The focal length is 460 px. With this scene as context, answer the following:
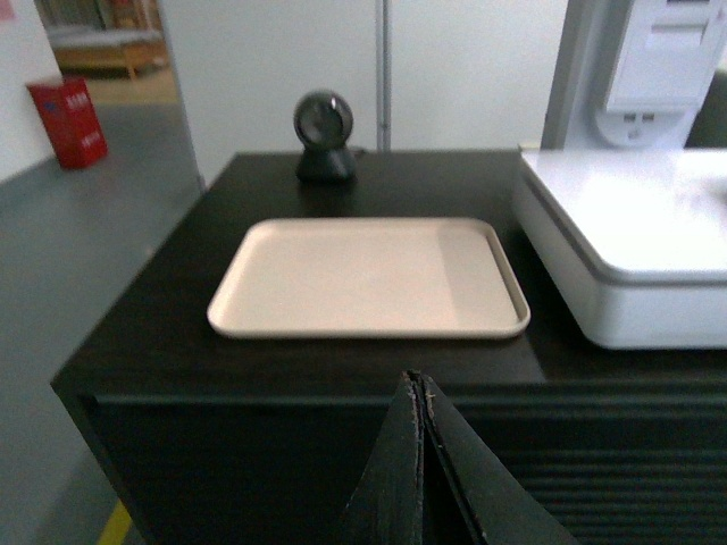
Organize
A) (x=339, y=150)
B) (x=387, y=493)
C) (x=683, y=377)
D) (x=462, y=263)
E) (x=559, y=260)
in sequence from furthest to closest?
(x=339, y=150)
(x=462, y=263)
(x=559, y=260)
(x=683, y=377)
(x=387, y=493)

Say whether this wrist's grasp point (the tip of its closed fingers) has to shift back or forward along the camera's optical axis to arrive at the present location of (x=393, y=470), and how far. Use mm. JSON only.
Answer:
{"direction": "back", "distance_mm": 30}

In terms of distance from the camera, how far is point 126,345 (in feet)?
1.35

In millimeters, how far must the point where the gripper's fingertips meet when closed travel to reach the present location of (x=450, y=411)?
16

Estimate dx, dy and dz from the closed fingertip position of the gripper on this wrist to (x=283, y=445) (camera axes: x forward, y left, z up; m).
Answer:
(0.298, 0.089, -0.120)

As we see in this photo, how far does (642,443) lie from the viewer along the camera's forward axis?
1.275 feet

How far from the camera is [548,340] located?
1.316 ft

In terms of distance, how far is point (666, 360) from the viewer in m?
0.38

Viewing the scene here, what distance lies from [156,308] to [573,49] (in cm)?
59.9

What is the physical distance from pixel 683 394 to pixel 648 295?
0.09 m

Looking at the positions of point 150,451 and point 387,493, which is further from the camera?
point 150,451

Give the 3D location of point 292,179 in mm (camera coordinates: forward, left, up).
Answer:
(734, 132, 167)

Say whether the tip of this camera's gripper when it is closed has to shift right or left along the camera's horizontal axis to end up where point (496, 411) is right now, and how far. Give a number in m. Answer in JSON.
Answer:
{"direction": "right", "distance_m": 0.091}

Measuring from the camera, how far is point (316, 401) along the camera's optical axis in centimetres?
37.0

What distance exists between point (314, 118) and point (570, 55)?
0.37 meters

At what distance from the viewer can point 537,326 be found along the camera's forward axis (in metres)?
0.42

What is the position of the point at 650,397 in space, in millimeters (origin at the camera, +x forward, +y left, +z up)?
(364, -222, -93)

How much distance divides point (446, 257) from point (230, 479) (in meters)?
0.32

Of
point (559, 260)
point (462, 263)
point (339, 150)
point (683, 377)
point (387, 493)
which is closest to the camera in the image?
point (387, 493)

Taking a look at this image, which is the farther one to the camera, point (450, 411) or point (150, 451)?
point (150, 451)

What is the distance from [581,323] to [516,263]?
0.14 meters

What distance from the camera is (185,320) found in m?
0.44

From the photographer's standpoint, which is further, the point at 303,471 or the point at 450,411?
the point at 303,471

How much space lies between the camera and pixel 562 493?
42.0 centimetres

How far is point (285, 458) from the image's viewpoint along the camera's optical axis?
0.41 meters

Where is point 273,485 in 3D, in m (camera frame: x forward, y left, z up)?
(0.423, 0.095, -0.190)

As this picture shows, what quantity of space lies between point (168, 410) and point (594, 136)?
619 mm
